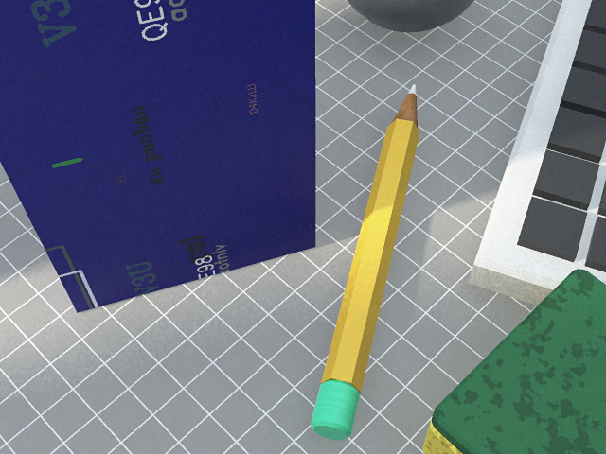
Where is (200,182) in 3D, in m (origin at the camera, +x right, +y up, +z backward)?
(-0.026, 0.011, -0.201)

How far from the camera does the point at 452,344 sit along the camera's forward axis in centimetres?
22.4

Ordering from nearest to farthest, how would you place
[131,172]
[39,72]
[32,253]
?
[39,72], [131,172], [32,253]

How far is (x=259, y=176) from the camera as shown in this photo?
0.678 ft

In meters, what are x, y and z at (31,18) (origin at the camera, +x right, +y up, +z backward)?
(-0.050, 0.039, -0.148)

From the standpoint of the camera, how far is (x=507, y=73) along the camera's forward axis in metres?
0.284

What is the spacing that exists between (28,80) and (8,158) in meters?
0.023

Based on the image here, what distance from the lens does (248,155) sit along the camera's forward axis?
7.83 inches

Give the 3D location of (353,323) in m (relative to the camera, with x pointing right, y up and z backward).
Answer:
(0.014, -0.026, -0.217)

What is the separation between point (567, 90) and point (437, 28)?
62 millimetres

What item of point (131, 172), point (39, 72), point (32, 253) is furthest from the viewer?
point (32, 253)

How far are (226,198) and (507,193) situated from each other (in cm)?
8.4

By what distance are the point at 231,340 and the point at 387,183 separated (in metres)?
0.067

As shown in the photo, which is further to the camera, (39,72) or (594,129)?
(594,129)

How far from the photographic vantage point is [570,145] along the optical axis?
243 millimetres

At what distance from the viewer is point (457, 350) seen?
8.78 inches

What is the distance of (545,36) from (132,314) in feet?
0.590

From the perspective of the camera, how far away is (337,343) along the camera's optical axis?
21.5 centimetres

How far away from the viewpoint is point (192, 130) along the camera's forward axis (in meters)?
0.185

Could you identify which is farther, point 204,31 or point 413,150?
point 413,150

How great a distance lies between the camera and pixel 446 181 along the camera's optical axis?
25.7 centimetres

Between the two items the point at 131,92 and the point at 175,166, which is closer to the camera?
the point at 131,92

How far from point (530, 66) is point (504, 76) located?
1.1cm
